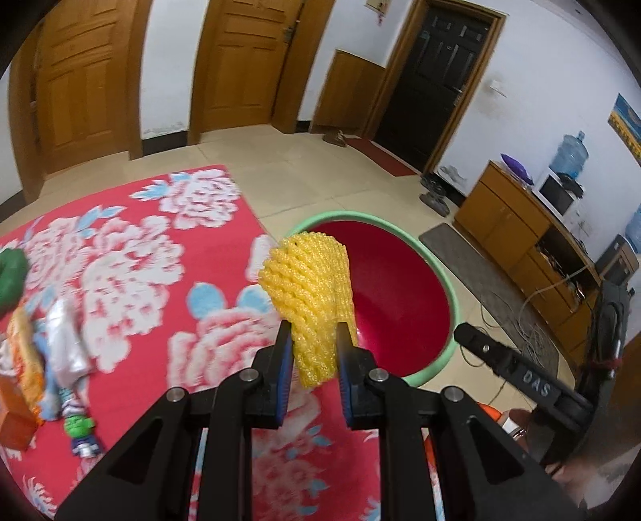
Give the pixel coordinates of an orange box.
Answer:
(14, 417)

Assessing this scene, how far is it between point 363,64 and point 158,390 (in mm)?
2638

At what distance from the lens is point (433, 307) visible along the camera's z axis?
0.324 meters

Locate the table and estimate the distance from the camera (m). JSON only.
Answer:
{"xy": [132, 281], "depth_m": 0.183}

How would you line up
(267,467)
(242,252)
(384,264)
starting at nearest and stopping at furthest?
1. (267,467)
2. (242,252)
3. (384,264)

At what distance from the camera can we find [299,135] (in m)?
2.038

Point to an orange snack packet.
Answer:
[26,353]

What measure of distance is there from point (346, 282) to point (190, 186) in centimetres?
26.5

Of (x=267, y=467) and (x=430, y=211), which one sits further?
(x=430, y=211)

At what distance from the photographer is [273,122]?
80.73 inches

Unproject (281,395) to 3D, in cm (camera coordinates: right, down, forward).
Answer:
(-1.2, 4.2, 7.1)

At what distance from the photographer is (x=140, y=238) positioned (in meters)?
0.216

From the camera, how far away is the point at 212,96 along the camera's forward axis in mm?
1475

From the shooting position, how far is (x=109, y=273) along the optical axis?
7.00 inches

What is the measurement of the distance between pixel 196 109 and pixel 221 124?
0.446m

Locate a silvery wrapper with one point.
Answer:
(66, 345)

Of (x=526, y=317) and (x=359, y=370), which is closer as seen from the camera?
(x=359, y=370)

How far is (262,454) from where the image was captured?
128 mm

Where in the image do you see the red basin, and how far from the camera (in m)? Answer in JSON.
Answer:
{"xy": [404, 305], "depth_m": 0.389}

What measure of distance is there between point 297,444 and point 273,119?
8.078ft

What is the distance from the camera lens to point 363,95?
207.9 centimetres

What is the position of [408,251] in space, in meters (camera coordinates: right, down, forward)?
(0.138, -0.021, 0.356)
